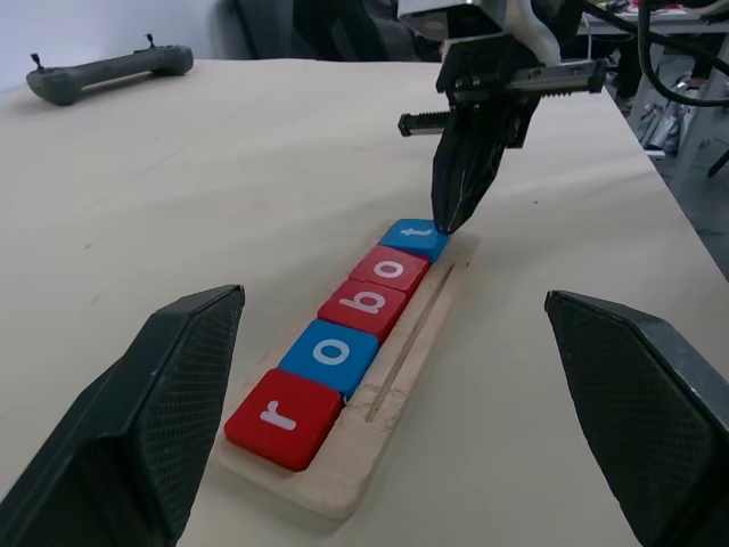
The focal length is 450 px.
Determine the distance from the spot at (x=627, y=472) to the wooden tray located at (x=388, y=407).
Approximately 9.9 centimeters.
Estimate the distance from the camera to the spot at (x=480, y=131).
Roughly 24.3 centimeters.
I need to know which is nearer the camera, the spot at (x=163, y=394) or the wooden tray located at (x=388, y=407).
The spot at (x=163, y=394) is in front.
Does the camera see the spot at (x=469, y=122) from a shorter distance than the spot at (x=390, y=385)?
no
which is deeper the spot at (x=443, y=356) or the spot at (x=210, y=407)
The spot at (x=443, y=356).
